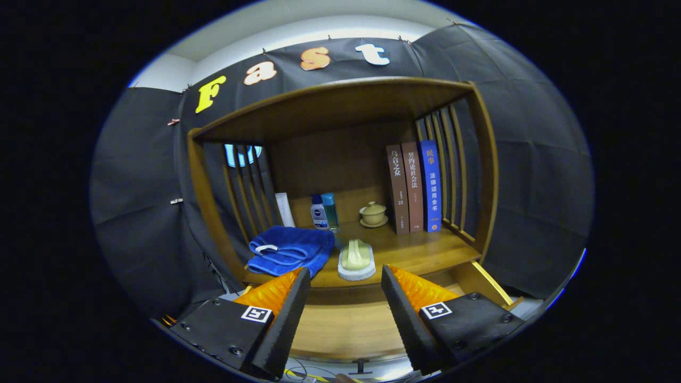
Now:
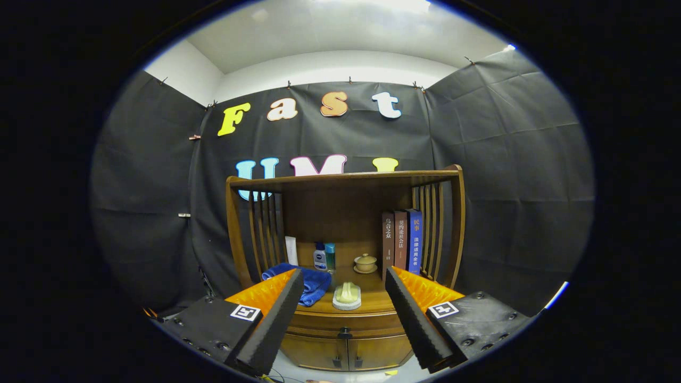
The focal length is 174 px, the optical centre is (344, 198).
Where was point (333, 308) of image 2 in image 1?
[340, 279]
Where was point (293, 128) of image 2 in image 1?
[273, 86]
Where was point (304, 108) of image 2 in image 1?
[282, 67]
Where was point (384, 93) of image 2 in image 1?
[368, 45]
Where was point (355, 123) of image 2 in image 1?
[340, 72]
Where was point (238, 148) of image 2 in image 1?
[218, 118]
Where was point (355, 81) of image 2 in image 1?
[335, 38]
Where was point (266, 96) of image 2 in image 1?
[241, 66]
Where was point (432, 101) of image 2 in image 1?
[422, 52]
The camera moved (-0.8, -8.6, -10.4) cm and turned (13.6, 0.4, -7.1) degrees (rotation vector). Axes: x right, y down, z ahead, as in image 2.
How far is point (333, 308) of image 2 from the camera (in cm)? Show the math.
Same point in image 1: (340, 279)
Lens distortion: too large to triangulate
Depth by eye ≈ 36.4 cm
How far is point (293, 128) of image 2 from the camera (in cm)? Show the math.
Same point in image 1: (273, 86)
Lens distortion: too large to triangulate
Depth by eye ≈ 107.6 cm
